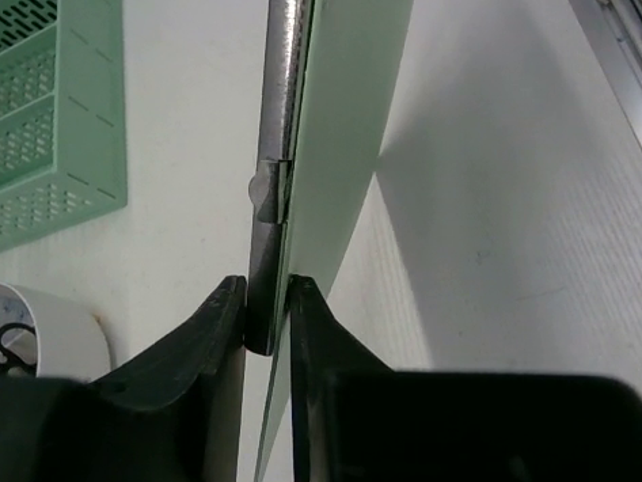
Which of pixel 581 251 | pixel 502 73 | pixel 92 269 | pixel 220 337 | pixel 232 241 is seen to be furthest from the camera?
pixel 92 269

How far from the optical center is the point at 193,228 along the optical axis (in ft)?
1.525

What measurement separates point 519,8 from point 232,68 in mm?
253

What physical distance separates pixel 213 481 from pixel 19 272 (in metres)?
0.535

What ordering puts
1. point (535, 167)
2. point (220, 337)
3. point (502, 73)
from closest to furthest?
point (220, 337), point (535, 167), point (502, 73)

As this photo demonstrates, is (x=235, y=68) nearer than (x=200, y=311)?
No

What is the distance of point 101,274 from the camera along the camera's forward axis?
48.9 centimetres

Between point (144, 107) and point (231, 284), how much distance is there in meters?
0.447

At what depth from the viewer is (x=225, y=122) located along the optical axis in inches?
19.07

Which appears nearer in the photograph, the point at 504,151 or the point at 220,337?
the point at 220,337

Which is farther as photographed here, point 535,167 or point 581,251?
point 535,167

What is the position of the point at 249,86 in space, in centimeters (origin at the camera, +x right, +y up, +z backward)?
(-6.7, 14.4, -48.7)

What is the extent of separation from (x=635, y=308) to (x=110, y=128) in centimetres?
46.0

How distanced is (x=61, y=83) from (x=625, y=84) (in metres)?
0.450

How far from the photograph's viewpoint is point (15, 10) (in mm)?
551

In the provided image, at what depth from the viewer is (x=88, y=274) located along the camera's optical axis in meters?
0.494

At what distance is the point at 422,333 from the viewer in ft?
1.210

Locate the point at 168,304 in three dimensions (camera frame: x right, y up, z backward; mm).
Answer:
(-131, -55, -451)

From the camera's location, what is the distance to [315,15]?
0.101m

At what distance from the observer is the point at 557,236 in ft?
1.166

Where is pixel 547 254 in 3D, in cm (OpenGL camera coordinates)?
(14.7, -0.9, -35.4)

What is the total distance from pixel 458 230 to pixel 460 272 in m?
0.030

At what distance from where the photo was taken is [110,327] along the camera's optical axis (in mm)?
467
